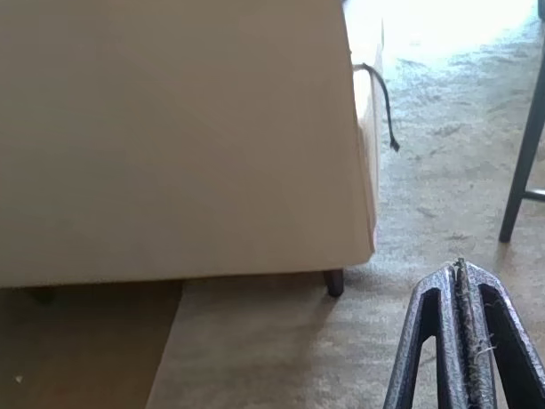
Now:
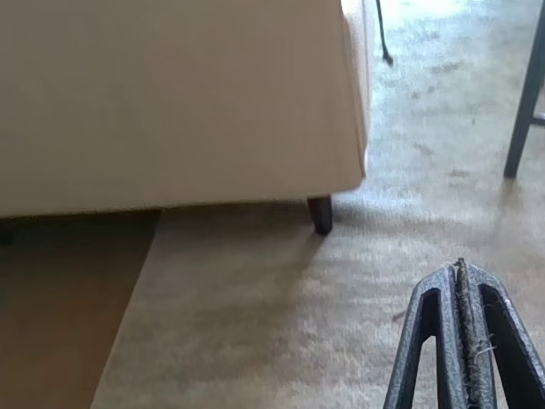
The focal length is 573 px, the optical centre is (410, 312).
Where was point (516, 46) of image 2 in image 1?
[512, 111]
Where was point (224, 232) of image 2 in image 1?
[245, 293]
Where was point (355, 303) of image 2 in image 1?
[364, 364]
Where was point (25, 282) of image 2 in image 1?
[66, 339]
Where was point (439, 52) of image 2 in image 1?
[440, 115]
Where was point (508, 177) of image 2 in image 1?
[503, 242]
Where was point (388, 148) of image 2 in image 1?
[394, 212]
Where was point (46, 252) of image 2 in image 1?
[84, 310]
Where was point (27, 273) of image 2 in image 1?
[67, 330]
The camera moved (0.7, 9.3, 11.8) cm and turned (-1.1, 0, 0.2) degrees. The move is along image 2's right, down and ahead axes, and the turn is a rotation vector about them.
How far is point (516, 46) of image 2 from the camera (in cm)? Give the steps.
Match in image 1: (512, 111)
Lens distortion: small
Without the rotation = (512, 111) rotated by (1.1, 0, -0.2) degrees = (512, 98)
Parallax in y = 98 − 46 = 52 px
Pixels from centre = 98 − 312 = -214 px
Depth = (focal length × move down − pixels from centre × move ahead) ÷ parallax = (573 × 9.3 − (-214) × 11.8) ÷ 52 = (5328.9 − (-2525.2)) ÷ 52 = 7854.1 ÷ 52 = 151.0 cm
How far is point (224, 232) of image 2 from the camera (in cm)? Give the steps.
Match in image 1: (245, 293)
Lens distortion: small
Without the rotation = (245, 293) rotated by (1.1, 0, -0.2) degrees = (245, 283)
Parallax in y = 283 − 232 = 51 px
Pixels from centre = 283 − 312 = -29 px
Depth = (focal length × move down − pixels from centre × move ahead) ÷ parallax = (573 × 9.3 − (-29) × 11.8) ÷ 51 = (5328.9 − (-342.2)) ÷ 51 = 5671.1 ÷ 51 = 111.2 cm
